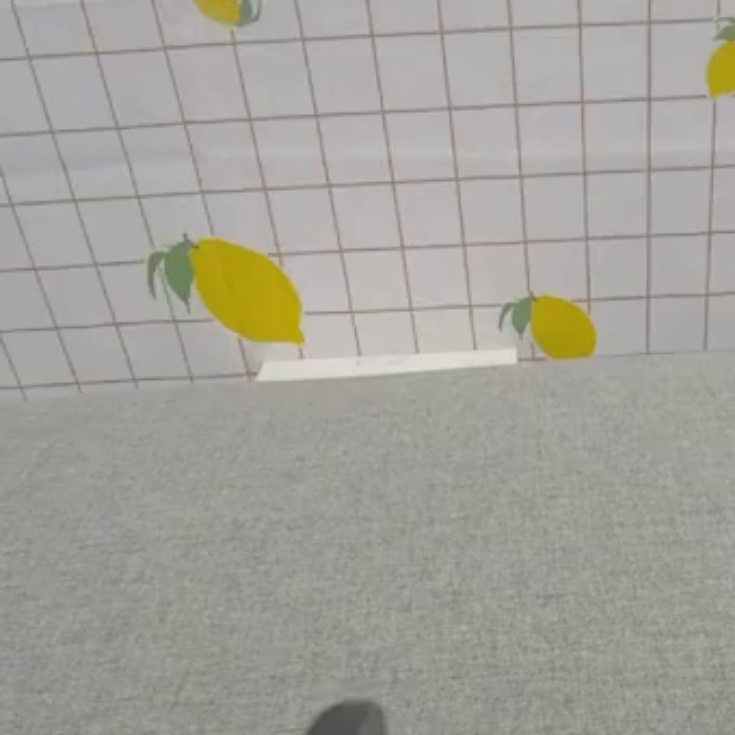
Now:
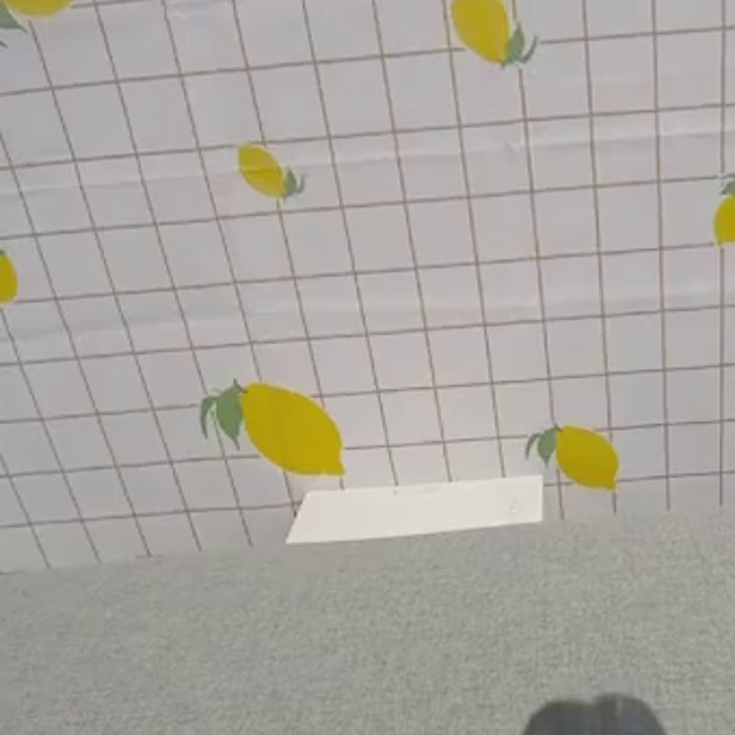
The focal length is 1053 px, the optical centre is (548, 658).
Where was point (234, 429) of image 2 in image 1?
[184, 288]
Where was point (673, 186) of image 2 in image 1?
[664, 29]
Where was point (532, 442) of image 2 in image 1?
[506, 312]
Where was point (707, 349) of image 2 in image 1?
[695, 214]
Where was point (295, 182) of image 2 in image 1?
[250, 10]
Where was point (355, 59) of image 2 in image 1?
out of view
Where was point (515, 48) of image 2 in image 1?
out of view
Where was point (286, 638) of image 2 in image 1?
[248, 467]
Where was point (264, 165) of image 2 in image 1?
out of view
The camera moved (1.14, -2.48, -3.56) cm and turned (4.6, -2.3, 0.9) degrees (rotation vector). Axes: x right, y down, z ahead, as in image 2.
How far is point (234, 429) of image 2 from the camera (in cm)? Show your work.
Same point in image 1: (184, 288)
Lens distortion: small
Without the rotation = (184, 288) rotated by (-4.6, 2.3, -0.9) degrees = (234, 390)
Shift in y = 390 − 429 = -39 px
Pixels from centre = 390 − 658 = -268 px
Depth = (focal length × move down − pixels from centre × move ahead) ÷ shift = (1053 × (-2.48) − (-268) × (-3.56)) ÷ (-39) = (-2611.44 − 954.08) ÷ (-39) = -3565.52 ÷ (-39) = 91.4 cm
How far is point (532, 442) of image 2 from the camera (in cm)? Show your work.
Same point in image 1: (506, 312)
Lens distortion: small
Without the rotation = (506, 312) rotated by (-4.6, 2.3, -0.9) degrees = (544, 404)
Shift in y = 404 − 442 = -38 px
Pixels from centre = 404 − 658 = -254 px
Depth = (focal length × move down − pixels from centre × move ahead) ÷ shift = (1053 × (-2.48) − (-254) × (-3.56)) ÷ (-38) = (-2611.44 − 904.24) ÷ (-38) = -3515.68 ÷ (-38) = 92.5 cm
